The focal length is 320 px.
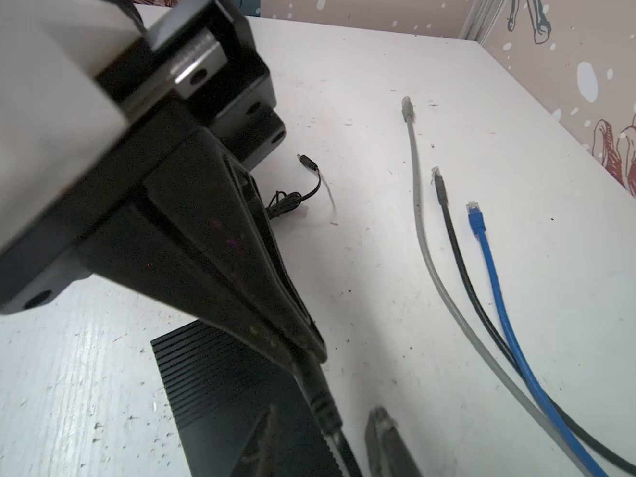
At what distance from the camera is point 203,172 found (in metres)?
0.089

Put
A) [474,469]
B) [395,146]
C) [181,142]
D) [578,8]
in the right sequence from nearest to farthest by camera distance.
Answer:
[181,142] < [474,469] < [395,146] < [578,8]

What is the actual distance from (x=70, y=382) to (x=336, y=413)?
7.53 inches

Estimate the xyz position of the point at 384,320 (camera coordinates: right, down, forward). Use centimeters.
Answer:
(5.3, 6.0, 25.4)

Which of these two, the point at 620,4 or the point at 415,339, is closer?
the point at 415,339

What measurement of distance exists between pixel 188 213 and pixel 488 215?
1.122 feet

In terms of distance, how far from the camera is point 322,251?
0.284 meters

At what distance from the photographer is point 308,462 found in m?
0.169

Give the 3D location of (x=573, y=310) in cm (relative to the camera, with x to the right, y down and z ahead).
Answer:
(23.5, 6.2, 29.2)

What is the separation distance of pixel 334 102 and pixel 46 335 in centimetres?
37.5

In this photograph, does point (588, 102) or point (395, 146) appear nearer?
point (395, 146)

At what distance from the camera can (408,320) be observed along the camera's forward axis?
25.8cm

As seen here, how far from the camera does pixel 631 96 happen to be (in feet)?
1.499

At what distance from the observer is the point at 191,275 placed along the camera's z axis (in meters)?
0.096

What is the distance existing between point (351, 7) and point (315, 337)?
27.21 inches

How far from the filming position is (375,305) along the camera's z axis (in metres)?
0.261

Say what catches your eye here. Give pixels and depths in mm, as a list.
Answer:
- small barrel plug [306, 161]: 343 mm

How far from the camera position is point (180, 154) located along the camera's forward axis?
0.087 meters
